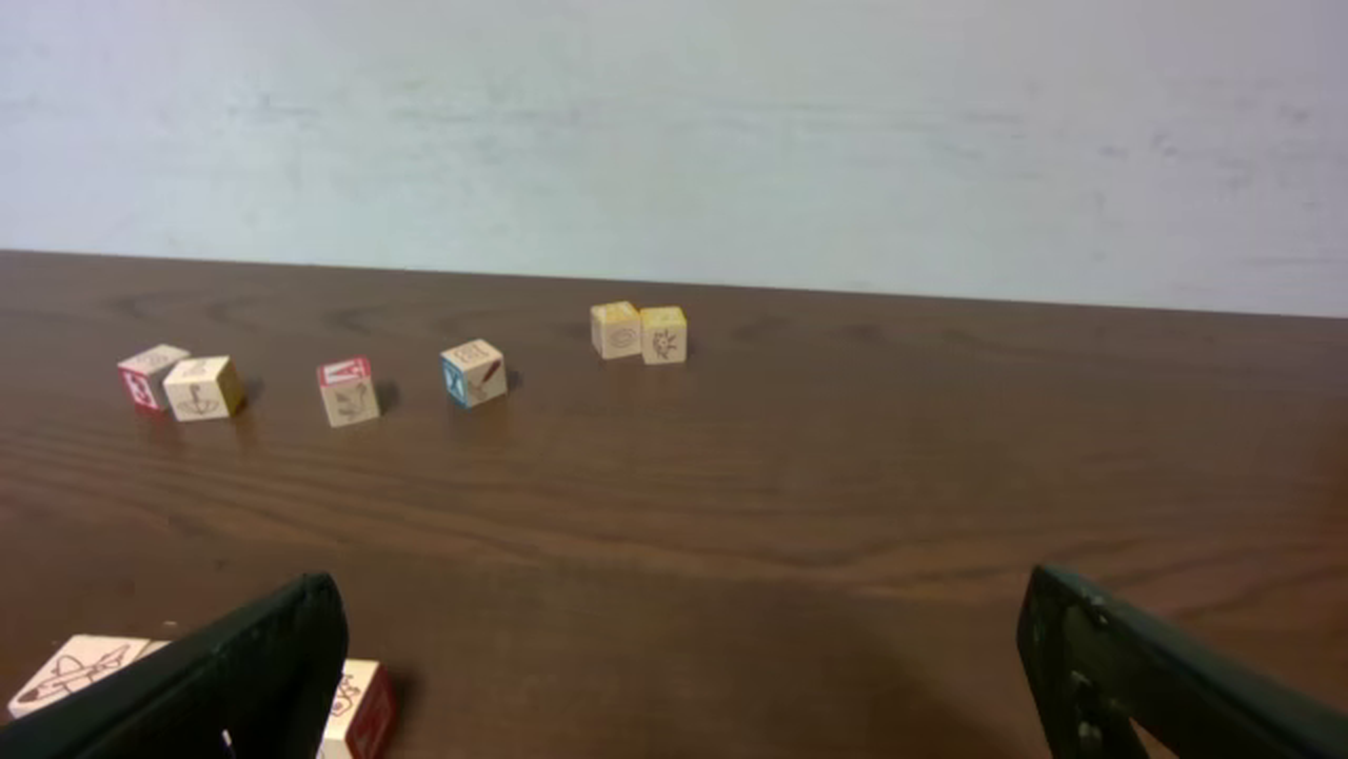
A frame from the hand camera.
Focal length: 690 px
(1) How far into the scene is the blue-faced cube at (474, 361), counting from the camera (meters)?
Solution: 0.425
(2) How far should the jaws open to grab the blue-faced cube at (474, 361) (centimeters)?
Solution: 3.6
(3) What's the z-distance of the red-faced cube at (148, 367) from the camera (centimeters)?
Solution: 42.0
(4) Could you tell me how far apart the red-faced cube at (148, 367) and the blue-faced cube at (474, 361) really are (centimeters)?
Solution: 20.2
